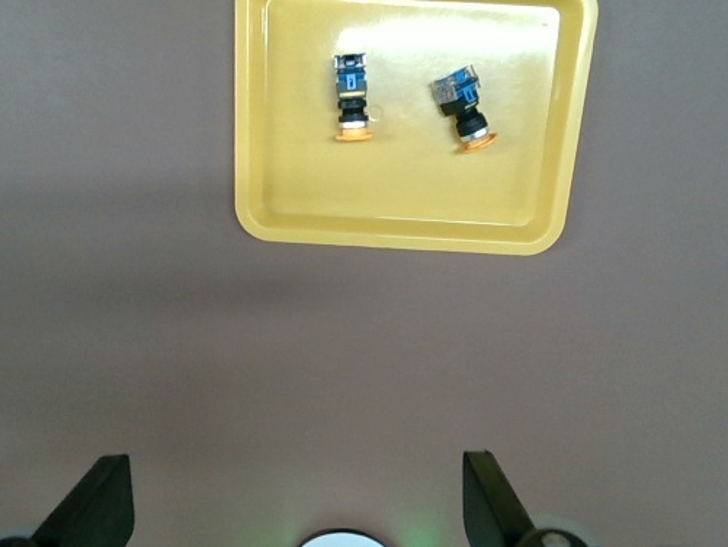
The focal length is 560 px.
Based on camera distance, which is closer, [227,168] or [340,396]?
[227,168]

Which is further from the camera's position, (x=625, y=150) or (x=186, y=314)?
(x=186, y=314)

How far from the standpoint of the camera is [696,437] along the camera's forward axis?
67.2cm

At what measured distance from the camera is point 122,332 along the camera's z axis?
633 mm

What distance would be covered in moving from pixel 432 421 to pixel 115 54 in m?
0.525

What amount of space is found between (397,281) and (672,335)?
1.010 feet

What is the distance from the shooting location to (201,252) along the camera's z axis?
604 mm

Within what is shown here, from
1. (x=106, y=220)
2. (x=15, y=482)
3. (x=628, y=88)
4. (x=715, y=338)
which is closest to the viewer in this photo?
(x=628, y=88)

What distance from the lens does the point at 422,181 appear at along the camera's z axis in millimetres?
583

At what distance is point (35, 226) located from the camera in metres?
0.596

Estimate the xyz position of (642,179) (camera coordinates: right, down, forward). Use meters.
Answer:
(0.283, -0.096, 0.581)

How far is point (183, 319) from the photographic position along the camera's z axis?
24.75 inches

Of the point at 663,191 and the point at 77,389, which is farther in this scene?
the point at 77,389

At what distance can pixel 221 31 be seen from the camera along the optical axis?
21.14 inches

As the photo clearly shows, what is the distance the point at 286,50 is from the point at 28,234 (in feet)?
1.144

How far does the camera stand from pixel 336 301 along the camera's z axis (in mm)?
621

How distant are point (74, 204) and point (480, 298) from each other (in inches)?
17.76

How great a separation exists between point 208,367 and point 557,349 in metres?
0.396

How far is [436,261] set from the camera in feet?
1.991

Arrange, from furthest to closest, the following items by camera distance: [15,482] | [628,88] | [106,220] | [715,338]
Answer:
[15,482] → [715,338] → [106,220] → [628,88]

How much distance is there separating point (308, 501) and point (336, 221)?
0.358 m

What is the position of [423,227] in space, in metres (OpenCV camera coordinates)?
(0.061, -0.048, 0.588)

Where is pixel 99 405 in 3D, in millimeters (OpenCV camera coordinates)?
(-318, 158, 662)
